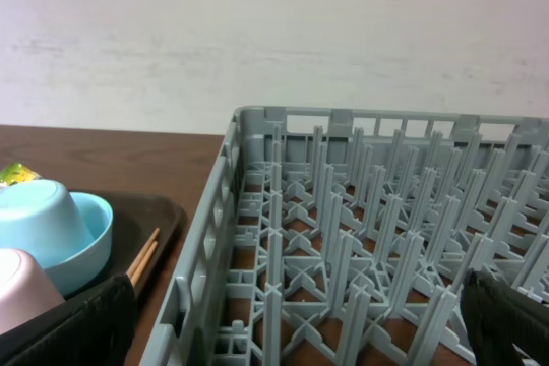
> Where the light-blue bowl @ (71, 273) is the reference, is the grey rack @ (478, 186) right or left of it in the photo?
Right
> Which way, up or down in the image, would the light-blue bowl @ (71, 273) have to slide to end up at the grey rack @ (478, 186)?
Up
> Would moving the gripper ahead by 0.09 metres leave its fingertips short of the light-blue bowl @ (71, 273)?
Yes
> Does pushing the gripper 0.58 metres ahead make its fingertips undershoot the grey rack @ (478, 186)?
No
